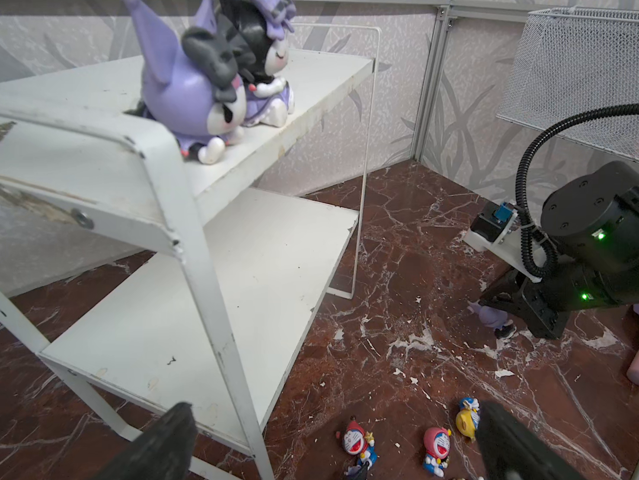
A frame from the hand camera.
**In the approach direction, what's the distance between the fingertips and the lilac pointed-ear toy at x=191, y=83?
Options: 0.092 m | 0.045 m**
0.045 m

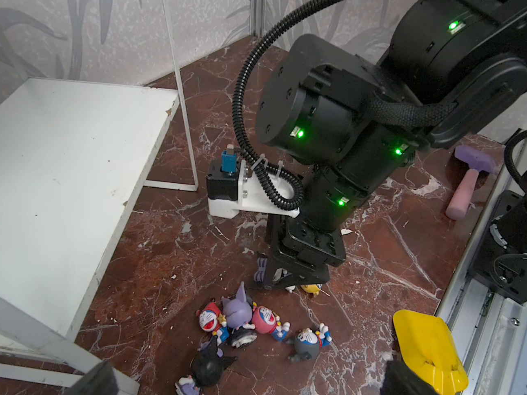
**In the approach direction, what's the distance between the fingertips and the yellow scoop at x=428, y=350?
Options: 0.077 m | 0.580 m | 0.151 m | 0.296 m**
0.151 m

